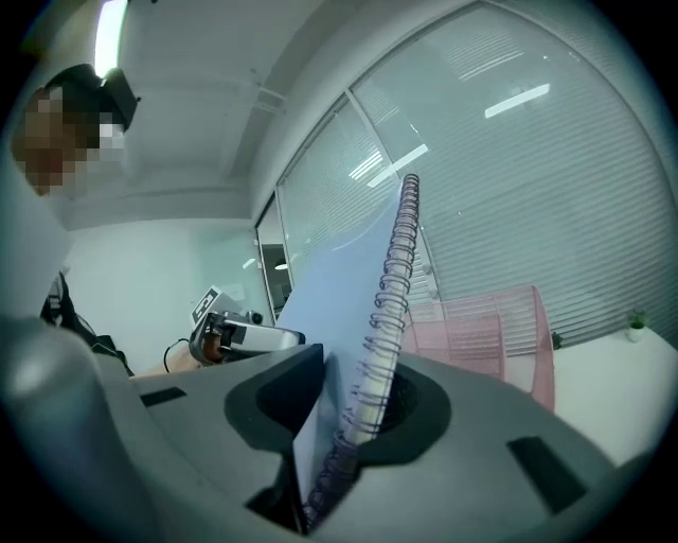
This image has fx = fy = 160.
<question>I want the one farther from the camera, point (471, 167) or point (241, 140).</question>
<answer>Point (241, 140).</answer>
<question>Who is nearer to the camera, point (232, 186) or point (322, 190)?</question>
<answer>Point (322, 190).</answer>
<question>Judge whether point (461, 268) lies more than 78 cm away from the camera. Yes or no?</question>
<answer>No.</answer>
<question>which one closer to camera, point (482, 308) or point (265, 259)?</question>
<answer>Point (482, 308).</answer>
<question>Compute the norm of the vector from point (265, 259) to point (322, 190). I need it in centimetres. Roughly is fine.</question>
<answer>Roughly 153 cm.</answer>
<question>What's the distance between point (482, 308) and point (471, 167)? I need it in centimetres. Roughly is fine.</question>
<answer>Roughly 48 cm.</answer>
